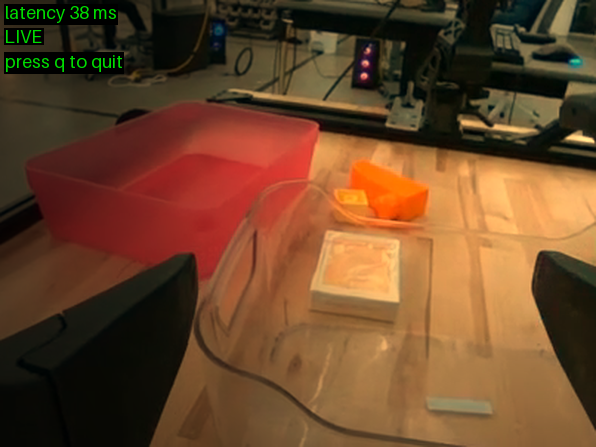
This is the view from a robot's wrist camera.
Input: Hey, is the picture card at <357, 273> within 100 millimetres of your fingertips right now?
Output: No
